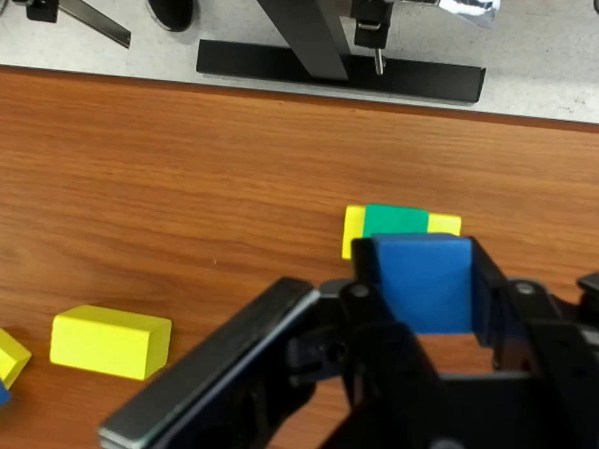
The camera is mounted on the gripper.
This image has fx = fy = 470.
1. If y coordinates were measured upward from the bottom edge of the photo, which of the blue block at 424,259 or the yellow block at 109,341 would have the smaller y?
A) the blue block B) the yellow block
B
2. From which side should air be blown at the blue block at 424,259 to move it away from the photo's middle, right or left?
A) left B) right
A
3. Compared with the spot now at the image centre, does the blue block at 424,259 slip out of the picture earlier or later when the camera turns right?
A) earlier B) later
B
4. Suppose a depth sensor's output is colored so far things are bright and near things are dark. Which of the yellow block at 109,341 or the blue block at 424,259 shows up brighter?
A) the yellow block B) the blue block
A
